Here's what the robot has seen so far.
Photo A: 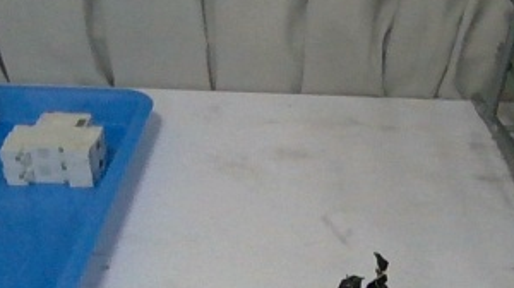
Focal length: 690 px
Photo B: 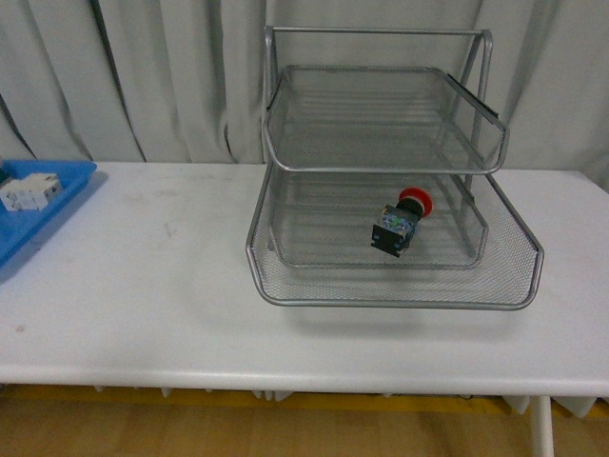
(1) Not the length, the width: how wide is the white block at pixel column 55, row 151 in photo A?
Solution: 82mm.
